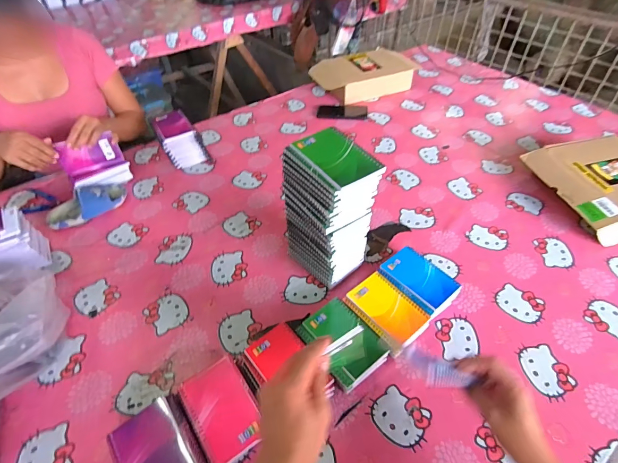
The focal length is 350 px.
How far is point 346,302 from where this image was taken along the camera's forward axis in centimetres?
64.1

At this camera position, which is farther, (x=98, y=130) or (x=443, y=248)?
(x=98, y=130)

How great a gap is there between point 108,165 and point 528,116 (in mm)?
1284

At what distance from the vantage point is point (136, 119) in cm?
110.4

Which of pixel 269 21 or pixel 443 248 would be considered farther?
pixel 269 21

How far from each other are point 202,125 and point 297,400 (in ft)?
3.295

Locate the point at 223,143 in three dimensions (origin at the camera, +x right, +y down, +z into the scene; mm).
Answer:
(-260, -270, 1076)

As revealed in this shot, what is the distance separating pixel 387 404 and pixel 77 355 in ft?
1.770

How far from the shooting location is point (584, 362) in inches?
22.48

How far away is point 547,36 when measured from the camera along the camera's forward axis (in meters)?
1.214

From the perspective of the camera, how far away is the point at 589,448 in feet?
1.615

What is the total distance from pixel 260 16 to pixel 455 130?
1639mm

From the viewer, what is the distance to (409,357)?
0.586 m

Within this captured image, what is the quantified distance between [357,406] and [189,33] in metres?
2.089

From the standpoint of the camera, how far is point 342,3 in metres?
1.809

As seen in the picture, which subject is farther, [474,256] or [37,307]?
[474,256]

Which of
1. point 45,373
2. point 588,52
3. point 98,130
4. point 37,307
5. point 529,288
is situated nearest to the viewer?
point 37,307

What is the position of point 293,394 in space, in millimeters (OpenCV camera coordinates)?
(-15, 158, 338)

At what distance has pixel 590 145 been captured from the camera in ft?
2.718

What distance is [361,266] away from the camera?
72.0 centimetres

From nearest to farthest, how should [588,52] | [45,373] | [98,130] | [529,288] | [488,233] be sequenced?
[45,373], [529,288], [488,233], [98,130], [588,52]

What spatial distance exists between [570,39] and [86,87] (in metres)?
1.556

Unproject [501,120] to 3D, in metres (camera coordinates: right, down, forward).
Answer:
(0.625, -0.361, 1.112)
